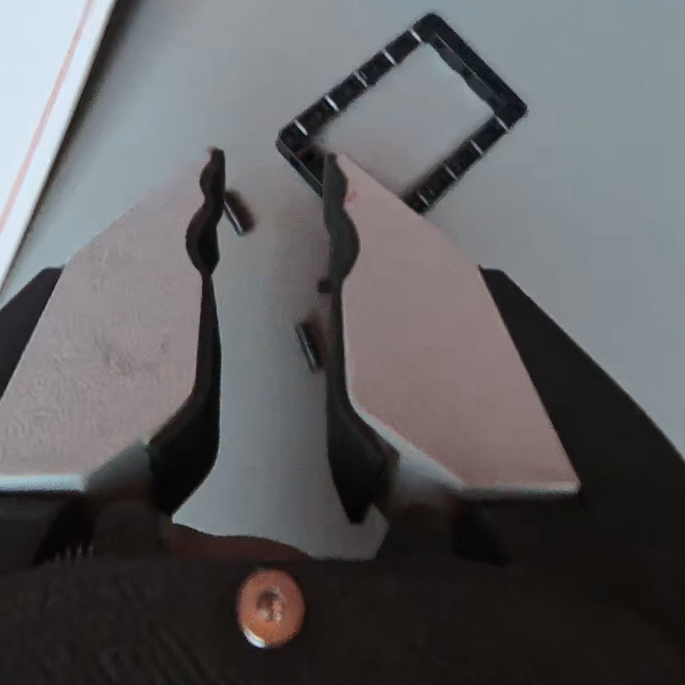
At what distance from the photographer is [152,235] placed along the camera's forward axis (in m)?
0.10

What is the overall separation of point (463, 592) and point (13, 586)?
40mm

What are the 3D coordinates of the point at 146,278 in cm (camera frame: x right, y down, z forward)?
(-3.1, -1.1, 8.9)

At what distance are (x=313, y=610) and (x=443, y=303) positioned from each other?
4.8cm

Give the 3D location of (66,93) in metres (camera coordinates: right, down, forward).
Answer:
(-0.086, -0.077, 0.158)

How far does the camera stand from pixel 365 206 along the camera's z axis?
0.11m

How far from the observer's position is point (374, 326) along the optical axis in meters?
0.09

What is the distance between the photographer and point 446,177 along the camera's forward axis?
20.9cm

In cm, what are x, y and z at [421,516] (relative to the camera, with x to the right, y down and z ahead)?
(0.8, 1.7, 6.7)

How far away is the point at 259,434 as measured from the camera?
0.629 ft

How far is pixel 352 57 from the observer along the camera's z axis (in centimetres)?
20.7

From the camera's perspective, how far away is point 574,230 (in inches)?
9.05

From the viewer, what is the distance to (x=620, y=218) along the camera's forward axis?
0.775ft

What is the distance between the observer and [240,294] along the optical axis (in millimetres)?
192
